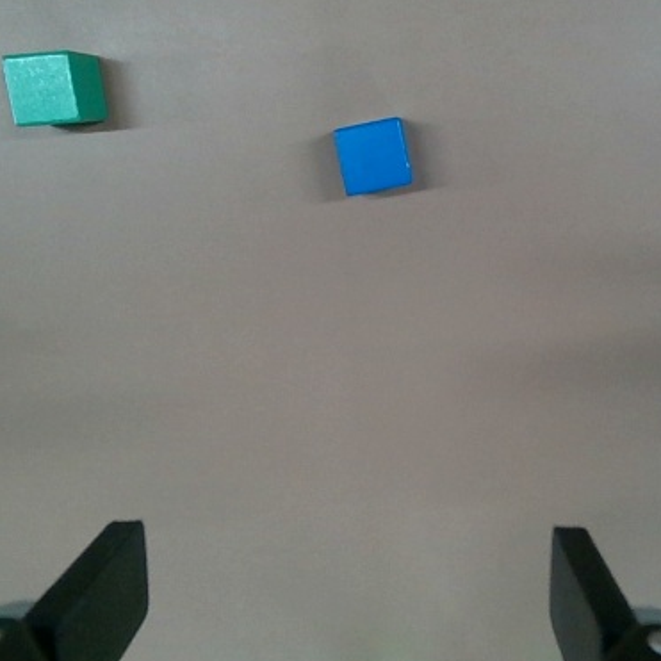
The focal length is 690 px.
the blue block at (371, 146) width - 5 centimetres
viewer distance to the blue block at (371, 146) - 49 centimetres
